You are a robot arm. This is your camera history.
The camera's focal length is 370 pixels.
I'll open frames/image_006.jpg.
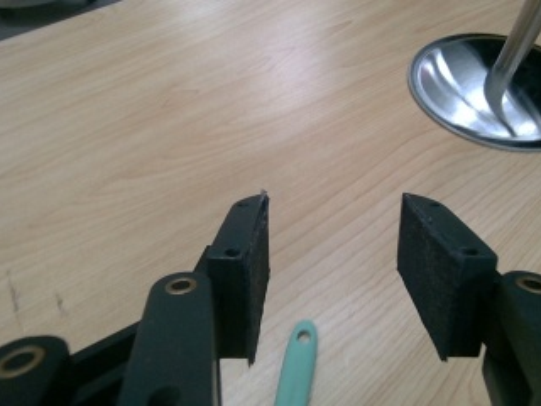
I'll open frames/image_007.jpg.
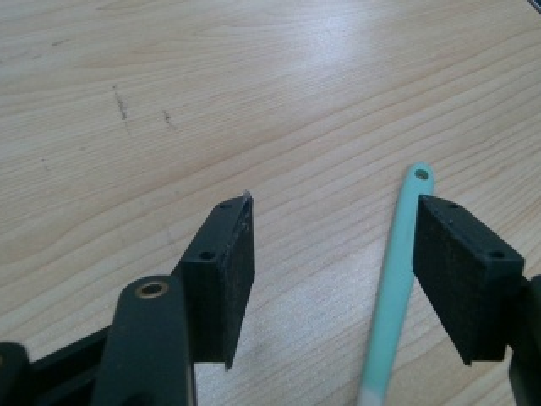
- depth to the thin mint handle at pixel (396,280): 15.3 centimetres
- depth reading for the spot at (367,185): 18.1 centimetres
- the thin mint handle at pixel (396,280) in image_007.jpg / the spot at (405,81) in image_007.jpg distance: 12.9 centimetres
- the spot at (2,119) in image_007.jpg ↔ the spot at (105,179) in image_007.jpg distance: 7.7 centimetres
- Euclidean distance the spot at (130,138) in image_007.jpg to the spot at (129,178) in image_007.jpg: 2.6 centimetres
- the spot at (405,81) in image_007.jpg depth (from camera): 21.9 centimetres
